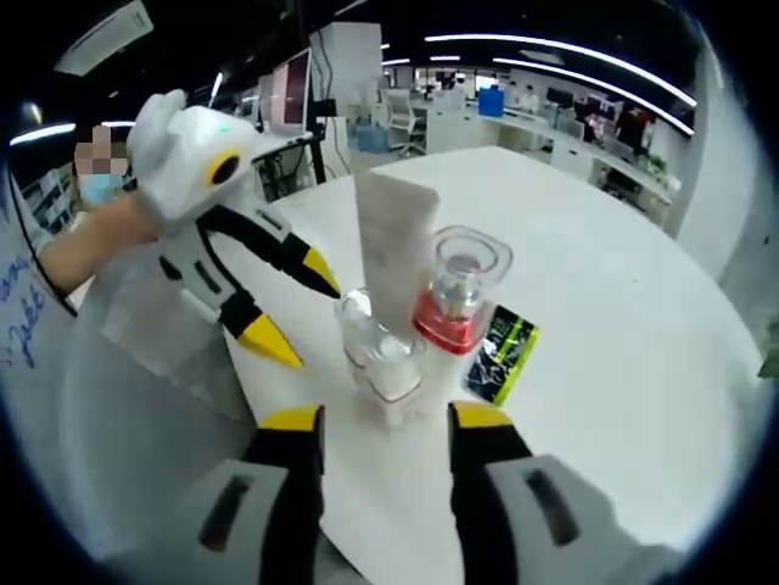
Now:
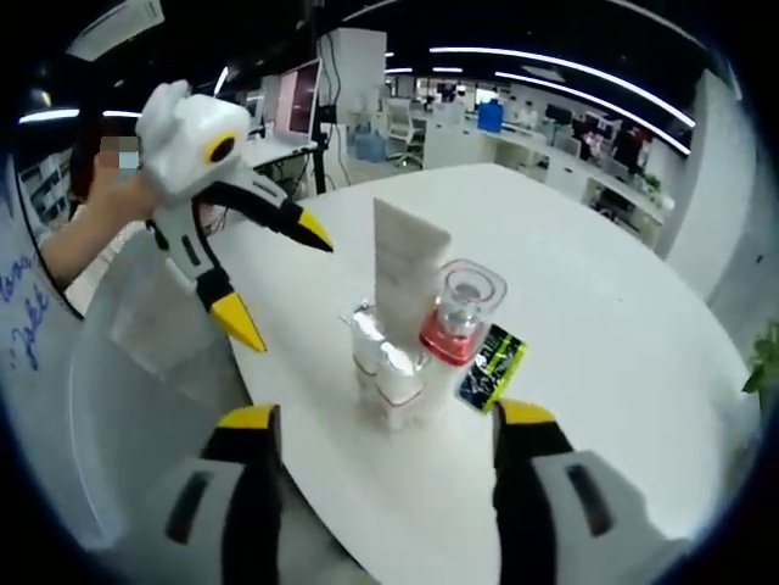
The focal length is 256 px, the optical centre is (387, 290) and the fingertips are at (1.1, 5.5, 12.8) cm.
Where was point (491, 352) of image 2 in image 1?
[501, 338]
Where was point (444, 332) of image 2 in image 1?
[441, 314]
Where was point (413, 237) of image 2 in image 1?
[398, 202]
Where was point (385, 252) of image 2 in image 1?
[370, 226]
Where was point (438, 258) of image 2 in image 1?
[429, 225]
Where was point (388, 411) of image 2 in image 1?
[384, 407]
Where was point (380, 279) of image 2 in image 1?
[367, 259]
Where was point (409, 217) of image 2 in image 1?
[395, 181]
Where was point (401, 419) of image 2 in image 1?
[400, 415]
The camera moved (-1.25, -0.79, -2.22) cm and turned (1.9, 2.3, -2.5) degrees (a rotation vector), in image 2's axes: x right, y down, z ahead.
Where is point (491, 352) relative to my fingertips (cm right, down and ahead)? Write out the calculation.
Match in image 1: (501, 338)
Lens distortion: small
Corrected for the turn = (501, 338) rotated by (-1.9, -2.3, 2.5) degrees = (487, 351)
Parallax in x = 487 - 491 = -4 px, too small to triangulate
Depth by eye: about 28.8 cm
Right of the camera: about 12.6 cm
Down from the camera: about 7.5 cm
From the fingertips = (right, down, depth) - fingertips = (12.6, 7.5, 28.8) - (1.1, 5.5, 12.8) = (11.5, 2.0, 16.0) cm
Between the fingers? no
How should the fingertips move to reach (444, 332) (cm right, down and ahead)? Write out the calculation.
Match in image 1: (441, 314)
Lens distortion: small
Corrected for the turn = (441, 314) rotated by (-1.9, -2.3, 2.5) degrees = (429, 324)
Parallax in x = 429 - 444 = -15 px
Pixels from centre = 429 - 387 = 42 px
Depth = (focal length * move right - pixels from centre * move ahead) / parallax = (256 * (-1.25) - 42 * (-2.22)) / (-15) = (-320 - (-93.24)) / (-15) = -226.76 / (-15) = 15.1 cm
Right of the camera = (x - centre x) * depth / focal length = (444 - 387) * 15.1 / 256 = 3.4 cm
Down from the camera = (y - centre y) * depth / focal length = (332 - 290) * 15.1 / 256 = 2.5 cm
From the fingertips = (right, down, depth) - fingertips = (3.4, 2.5, 15.1) - (1.1, 5.5, 12.8) = (2.3, -3.0, 2.3) cm
Between the fingers? no
